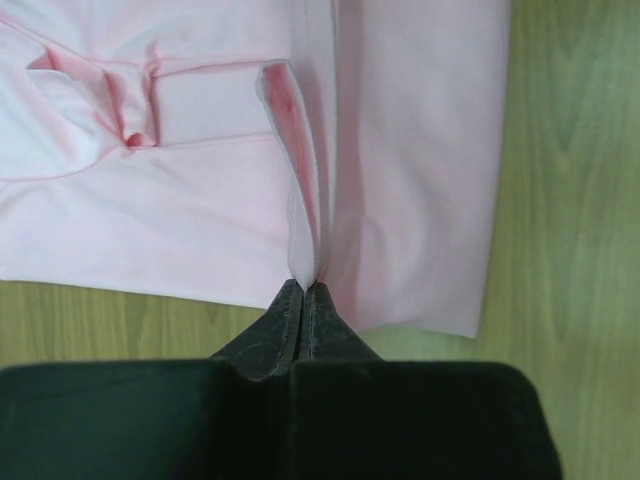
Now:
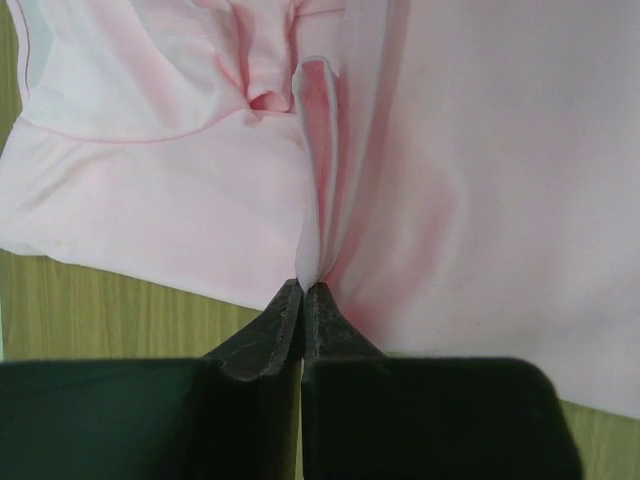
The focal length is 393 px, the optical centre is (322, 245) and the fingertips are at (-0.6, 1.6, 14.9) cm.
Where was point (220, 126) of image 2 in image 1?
[106, 161]
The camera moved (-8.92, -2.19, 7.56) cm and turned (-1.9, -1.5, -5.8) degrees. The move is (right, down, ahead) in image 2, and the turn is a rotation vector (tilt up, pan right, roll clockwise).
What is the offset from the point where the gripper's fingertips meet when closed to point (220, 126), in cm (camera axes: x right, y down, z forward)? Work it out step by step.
Match in image 1: (106, 161)
Lens distortion: small
Without the rotation = (106, 161) rotated by (1.9, 1.5, 5.8) degrees = (128, 128)
Disparity in x = 128 - 220 = -92 px
Pixels from centre = 128 - 322 = -194 px
Depth = (focal length · move right - pixels from centre · move ahead) / disparity = (393 · (-8.92) - (-194) · 7.56) / (-92) = (-3505.56 - (-1466.64)) / (-92) = -2038.92 / (-92) = 22.2 cm
Right of the camera = (x - centre x) · depth / focal length = (220 - 322) · 22.2 / 393 = -5.8 cm
Down from the camera = (y - centre y) · depth / focal length = (126 - 245) · 22.2 / 393 = -6.7 cm
Offset = (right, down, depth) - fingertips = (-5.8, -6.7, 22.2) - (-0.6, 1.6, 14.9) = (-5.2, -8.3, 7.3) cm
Is that point where the fingertips would close? no
